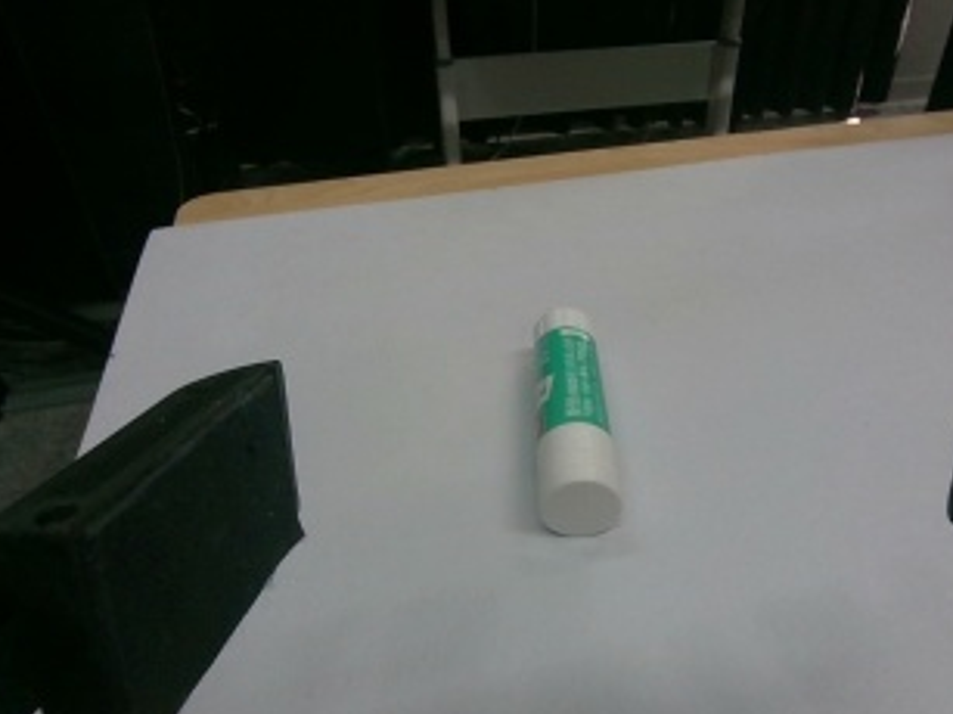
1. How wide is the glue stick @ (578, 501) where the fingers would close on it? Answer in inches.
0.9 inches.
2. please estimate depth for the glue stick @ (578, 501)
Answer in inches.
8.1 inches.
